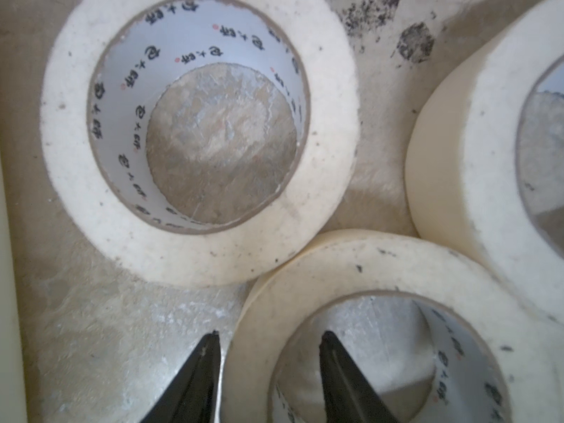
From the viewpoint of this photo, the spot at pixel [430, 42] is 0.122m away.
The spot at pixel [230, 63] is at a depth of 0.118m.
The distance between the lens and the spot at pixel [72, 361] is 0.114m.
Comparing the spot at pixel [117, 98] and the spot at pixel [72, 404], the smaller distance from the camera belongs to the spot at pixel [117, 98].
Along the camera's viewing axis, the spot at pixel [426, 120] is 0.109m out.
